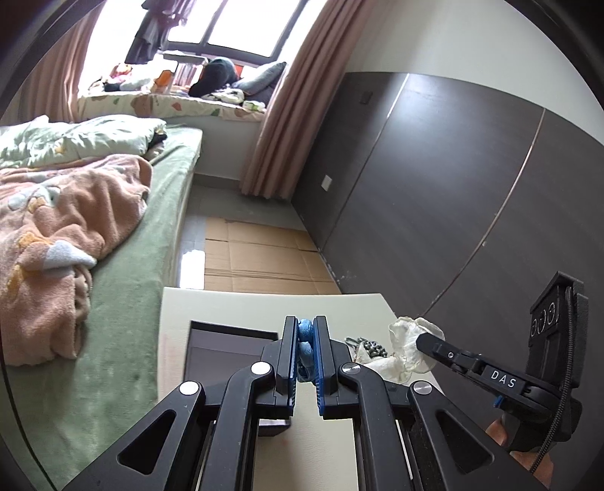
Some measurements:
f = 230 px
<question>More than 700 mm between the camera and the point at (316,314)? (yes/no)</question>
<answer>no</answer>
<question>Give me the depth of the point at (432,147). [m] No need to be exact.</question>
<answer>0.73</answer>
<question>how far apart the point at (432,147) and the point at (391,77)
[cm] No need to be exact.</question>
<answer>58</answer>
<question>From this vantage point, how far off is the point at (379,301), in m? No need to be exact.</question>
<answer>0.48</answer>
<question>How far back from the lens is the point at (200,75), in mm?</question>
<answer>1250</answer>
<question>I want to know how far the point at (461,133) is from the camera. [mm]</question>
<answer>605</answer>
